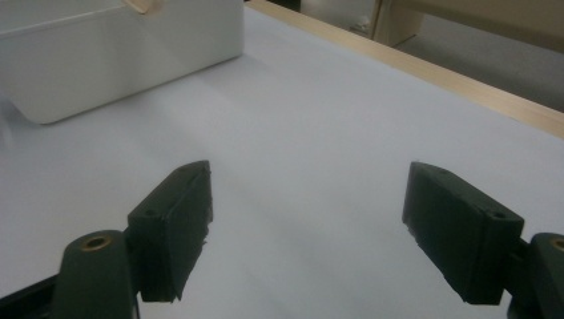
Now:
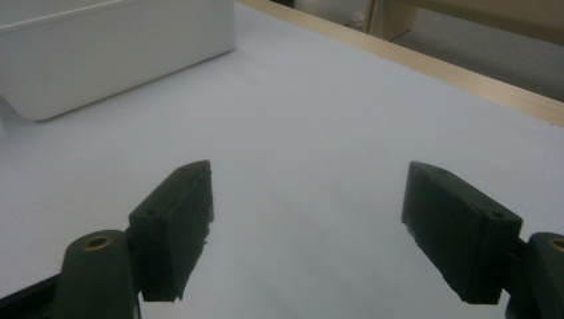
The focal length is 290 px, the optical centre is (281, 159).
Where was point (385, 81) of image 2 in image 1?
[394, 92]
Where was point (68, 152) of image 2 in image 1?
[73, 157]
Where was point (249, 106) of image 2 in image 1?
[257, 114]
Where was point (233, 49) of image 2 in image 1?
[240, 55]
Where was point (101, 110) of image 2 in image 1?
[107, 115]
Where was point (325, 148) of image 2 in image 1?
[334, 160]
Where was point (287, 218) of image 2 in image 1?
[296, 233]
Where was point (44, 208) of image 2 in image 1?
[48, 215]
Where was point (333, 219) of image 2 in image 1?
[342, 235]
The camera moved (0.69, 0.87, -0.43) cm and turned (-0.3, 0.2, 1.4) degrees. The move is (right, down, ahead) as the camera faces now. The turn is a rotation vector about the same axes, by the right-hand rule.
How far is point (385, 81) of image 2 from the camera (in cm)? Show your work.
Match in image 1: (394, 92)
Lens distortion: small
Without the rotation = (394, 92) rotated by (0.3, -0.2, -1.4) degrees = (391, 88)
Shift in y = 88 - 81 = 7 px, too small to triangulate
Depth by eye ~ 35.0 cm
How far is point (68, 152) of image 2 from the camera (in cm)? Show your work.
Match in image 1: (73, 157)
Lens distortion: small
Without the rotation = (73, 157) rotated by (0.3, -0.2, -1.4) degrees = (71, 161)
Shift in y = 161 - 152 = 9 px, too small to triangulate
Depth by eye ~ 27.0 cm
